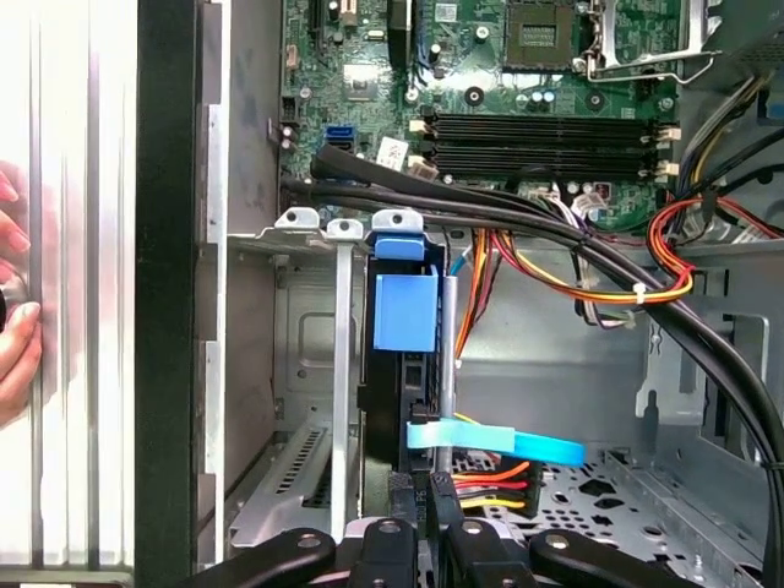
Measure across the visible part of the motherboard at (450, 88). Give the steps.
Physical size: about 23.2 cm
Endpoints: (285, 60), (661, 125)
Size in the image = sqrt((661 - 285)^2 + (125 - 60)^2) = 382 px
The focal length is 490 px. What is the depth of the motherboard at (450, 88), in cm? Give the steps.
Distance = focal length * physical size / size in the image = 490 * 23.2 / 382 = 29.8 cm
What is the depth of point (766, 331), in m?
0.218
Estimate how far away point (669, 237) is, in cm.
28.8
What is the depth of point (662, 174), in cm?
28.8
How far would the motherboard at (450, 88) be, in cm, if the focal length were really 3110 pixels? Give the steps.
Distance = focal length * physical size / size in the image = 3110 * 23.2 / 382 = 188.9 cm
